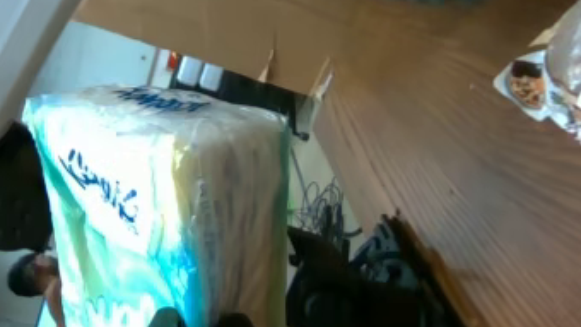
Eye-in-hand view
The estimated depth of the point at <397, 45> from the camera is 80.3 cm.
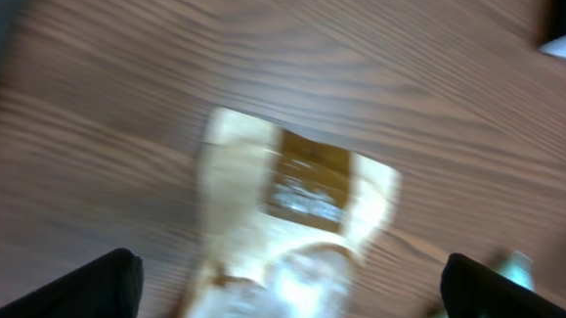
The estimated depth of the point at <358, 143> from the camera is 25.6 cm.
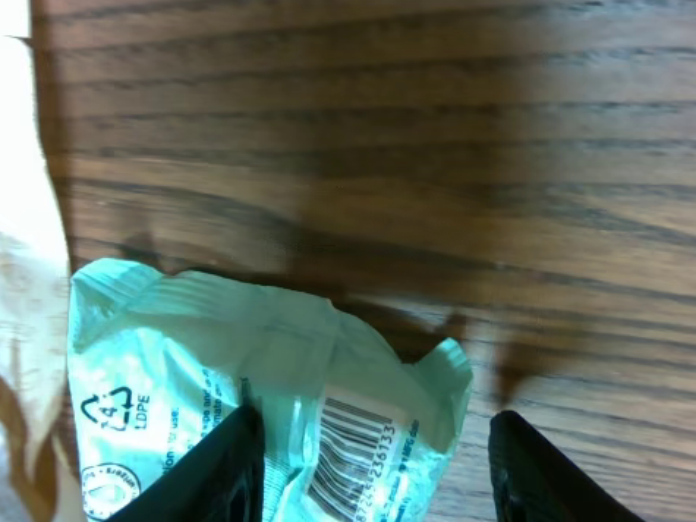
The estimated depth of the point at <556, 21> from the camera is 7.0 cm.
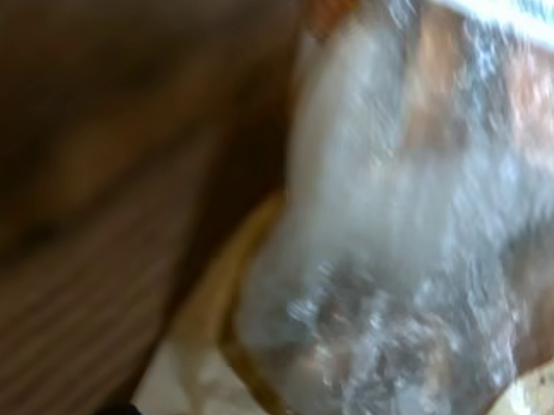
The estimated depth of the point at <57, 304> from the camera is 13.5 cm.
